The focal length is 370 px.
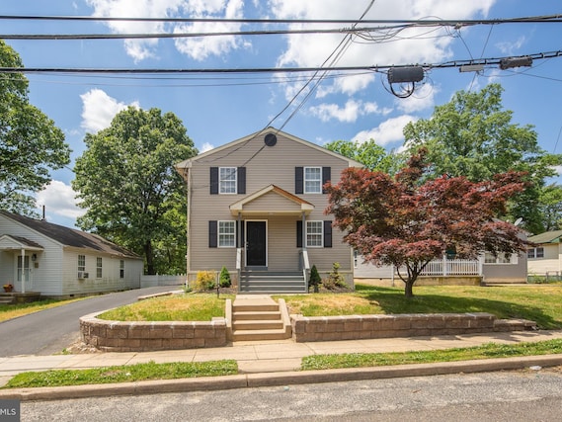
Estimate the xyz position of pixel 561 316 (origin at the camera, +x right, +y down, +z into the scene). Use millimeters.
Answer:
(7470, 2820, 10128)

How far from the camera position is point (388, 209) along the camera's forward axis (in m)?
9.89

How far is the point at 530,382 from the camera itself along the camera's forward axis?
18.4ft

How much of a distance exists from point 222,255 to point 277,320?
6999 millimetres

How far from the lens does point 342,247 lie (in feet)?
52.1

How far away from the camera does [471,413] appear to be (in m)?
4.44

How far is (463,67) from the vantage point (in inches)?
317

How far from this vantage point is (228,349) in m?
7.34

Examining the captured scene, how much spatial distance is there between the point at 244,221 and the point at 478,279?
1269 centimetres

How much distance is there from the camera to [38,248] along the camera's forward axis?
1754 centimetres

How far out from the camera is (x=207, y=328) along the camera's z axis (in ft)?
24.8

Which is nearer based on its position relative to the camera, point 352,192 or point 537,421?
point 537,421

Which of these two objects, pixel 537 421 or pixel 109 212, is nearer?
pixel 537 421

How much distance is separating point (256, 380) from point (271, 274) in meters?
8.67

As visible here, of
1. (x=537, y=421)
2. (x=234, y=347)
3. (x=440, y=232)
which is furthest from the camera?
(x=440, y=232)

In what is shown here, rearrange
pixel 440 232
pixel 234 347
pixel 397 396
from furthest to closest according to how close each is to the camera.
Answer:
pixel 440 232, pixel 234 347, pixel 397 396

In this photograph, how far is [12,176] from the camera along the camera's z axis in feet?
75.5

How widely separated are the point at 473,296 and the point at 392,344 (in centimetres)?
643

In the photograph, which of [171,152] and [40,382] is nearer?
[40,382]

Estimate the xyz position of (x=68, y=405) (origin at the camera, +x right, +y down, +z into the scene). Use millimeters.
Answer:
(-2811, 2573, 4778)

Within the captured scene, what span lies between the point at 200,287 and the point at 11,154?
17.2m

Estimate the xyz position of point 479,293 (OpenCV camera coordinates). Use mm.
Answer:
(7297, 3020, 13874)

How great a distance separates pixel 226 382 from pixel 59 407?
2195 mm
